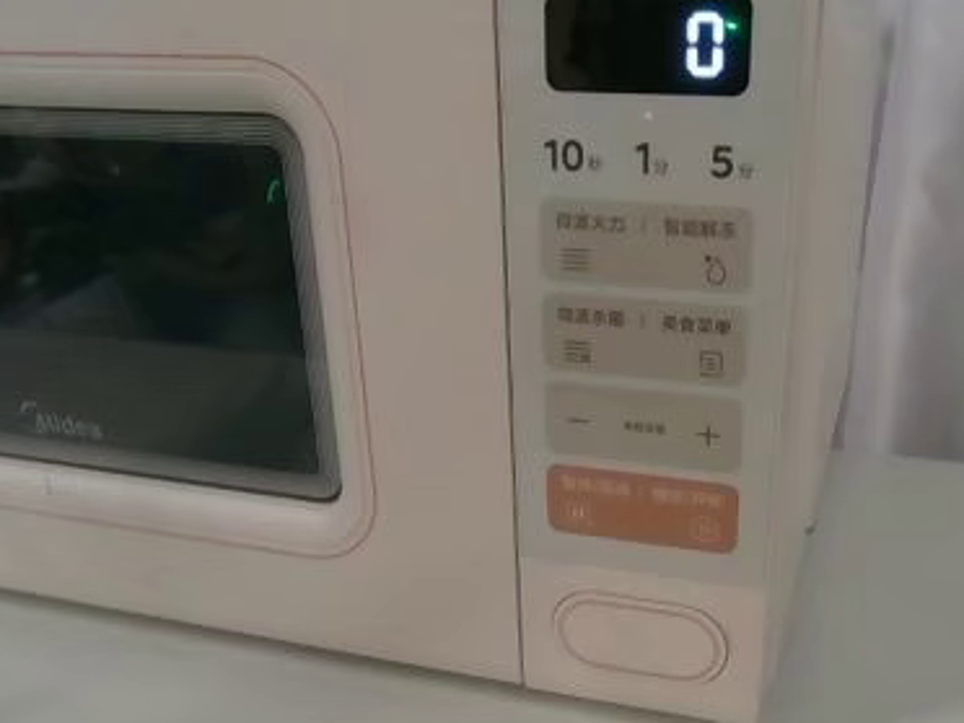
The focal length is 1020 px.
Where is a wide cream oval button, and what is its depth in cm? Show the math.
Position in the image: (612, 633)
Edge pixels: (556, 624), (725, 649)
Span in the image = √((725 − 556)² + (649 − 624)²) = 171 px
Real span ≈ 5.5 cm
Distance = focal length × real span / span in the image = 1020 × 5.5 / 171 = 32.8 cm
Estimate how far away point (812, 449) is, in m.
0.36
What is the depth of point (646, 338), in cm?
28.5
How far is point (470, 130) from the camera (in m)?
0.27
